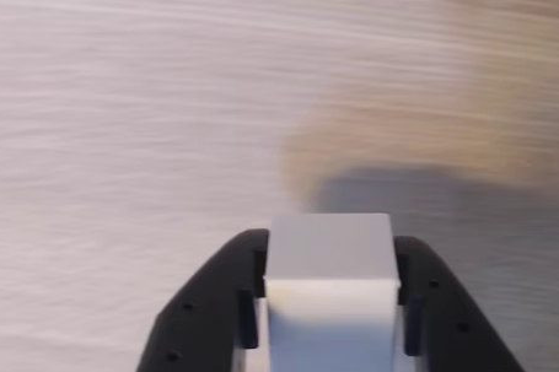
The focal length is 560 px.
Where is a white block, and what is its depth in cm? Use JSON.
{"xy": [328, 298], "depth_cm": 11.0}
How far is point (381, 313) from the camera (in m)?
0.111
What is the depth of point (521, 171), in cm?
15.3
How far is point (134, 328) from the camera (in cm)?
17.3
